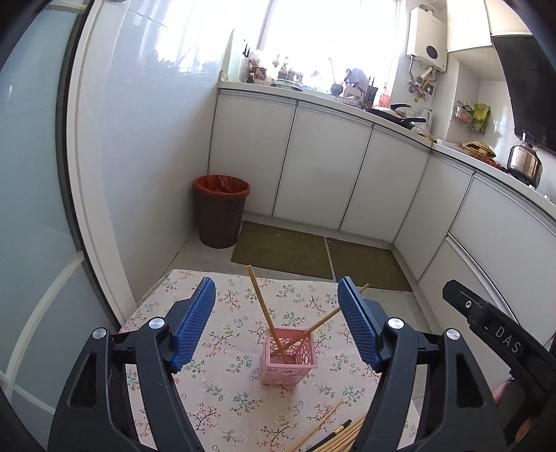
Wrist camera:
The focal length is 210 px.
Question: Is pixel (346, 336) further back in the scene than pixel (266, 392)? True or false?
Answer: True.

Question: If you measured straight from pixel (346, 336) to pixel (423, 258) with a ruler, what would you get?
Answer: The Euclidean distance from pixel (346, 336) to pixel (423, 258) measures 787 mm.

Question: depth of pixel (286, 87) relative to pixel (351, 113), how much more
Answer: Behind pixel (351, 113), at a greater camera distance, sits pixel (286, 87), by 316 mm.

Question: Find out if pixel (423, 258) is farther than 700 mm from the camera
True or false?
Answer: True.

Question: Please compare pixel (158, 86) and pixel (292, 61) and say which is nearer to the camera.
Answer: Of pixel (158, 86) and pixel (292, 61), the one in front from the camera's view is pixel (158, 86).

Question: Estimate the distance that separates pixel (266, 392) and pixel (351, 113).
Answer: Straight-line distance, pixel (266, 392) to pixel (351, 113): 1103 mm.

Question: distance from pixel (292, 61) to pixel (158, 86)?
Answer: The direct distance between pixel (292, 61) and pixel (158, 86) works out to 1257 mm.

